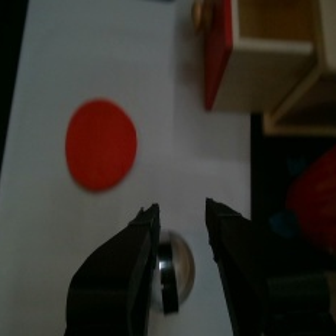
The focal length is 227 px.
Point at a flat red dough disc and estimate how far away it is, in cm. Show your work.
Position in the image: (102, 142)
Opposite edges: (66, 145), (136, 145)
Span in pixels = 136 - 66 = 70 px
Actual span ≈ 8.0 cm
Distance from the camera = focal length * actual span / span in pixels = 227 * 8.0 / 70 = 25.9 cm
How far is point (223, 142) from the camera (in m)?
0.276
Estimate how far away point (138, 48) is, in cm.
28.5
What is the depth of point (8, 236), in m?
0.245
